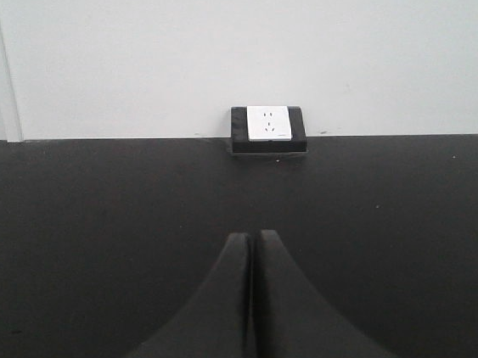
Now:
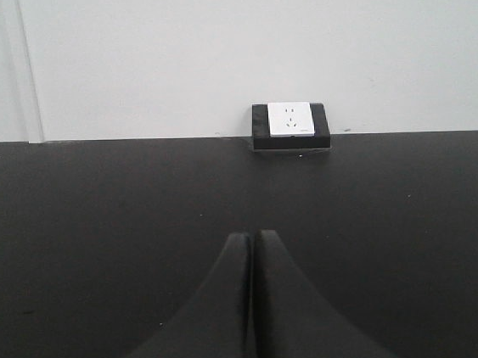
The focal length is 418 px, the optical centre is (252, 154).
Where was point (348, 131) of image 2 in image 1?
[324, 133]
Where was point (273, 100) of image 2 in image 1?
[252, 103]
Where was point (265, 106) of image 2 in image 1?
[244, 109]
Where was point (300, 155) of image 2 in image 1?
[278, 160]
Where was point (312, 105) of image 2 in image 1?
[290, 109]
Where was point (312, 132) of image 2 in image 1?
[289, 137]
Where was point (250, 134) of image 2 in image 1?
[229, 135]
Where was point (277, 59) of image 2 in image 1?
[256, 64]
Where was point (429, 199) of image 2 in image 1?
[396, 208]
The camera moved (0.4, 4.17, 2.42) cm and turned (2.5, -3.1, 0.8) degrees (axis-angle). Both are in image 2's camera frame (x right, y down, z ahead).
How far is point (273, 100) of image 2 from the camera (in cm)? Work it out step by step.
In image 1: (252, 103)
Lens distortion: small
Corrected for the turn = (252, 103) rotated by (-2.5, 3.1, -0.8) degrees = (274, 121)
Shift in y = 121 - 100 = 21 px
Pixels from centre = 121 - 154 = -33 px
Depth = (focal length * move down - pixels from centre * move ahead) / shift = (418 * 4.17 - (-33) * 2.42) / 21 = (1743.06 - (-79.86)) / 21 = 1822.92 / 21 = 86.8 cm
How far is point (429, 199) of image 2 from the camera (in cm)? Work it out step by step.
In image 1: (396, 208)
Lens distortion: small
Corrected for the turn = (396, 208) rotated by (-2.5, 3.1, -0.8) degrees = (424, 226)
Shift in y = 226 - 199 = 27 px
Pixels from centre = 226 - 154 = 72 px
Depth = (focal length * move down - pixels from centre * move ahead) / shift = (418 * 4.17 - 72 * 2.42) / 27 = (1743.06 - 174.24) / 27 = 1568.82 / 27 = 58.1 cm
